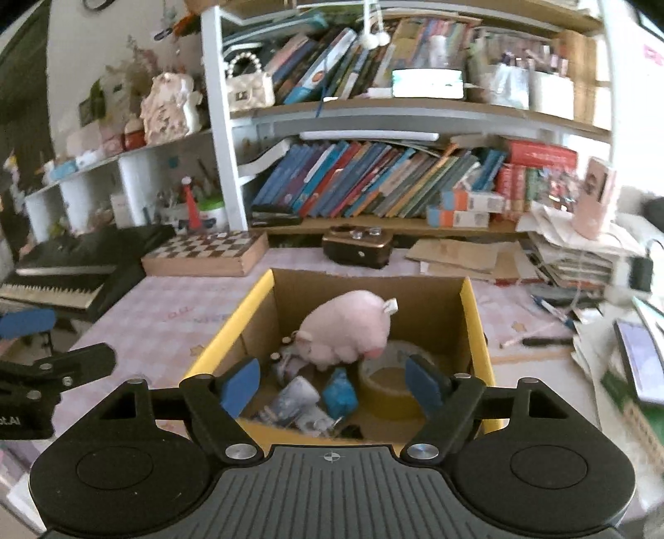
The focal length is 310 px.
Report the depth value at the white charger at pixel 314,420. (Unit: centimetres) 29.6 centimetres
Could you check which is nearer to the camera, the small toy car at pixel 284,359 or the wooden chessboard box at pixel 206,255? the small toy car
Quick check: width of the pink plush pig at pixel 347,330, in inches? 2.8 inches
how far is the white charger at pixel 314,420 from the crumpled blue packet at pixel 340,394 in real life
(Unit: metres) 0.040 metres
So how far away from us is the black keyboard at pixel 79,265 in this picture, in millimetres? 688 millimetres
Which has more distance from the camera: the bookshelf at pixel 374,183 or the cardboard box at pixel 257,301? the bookshelf
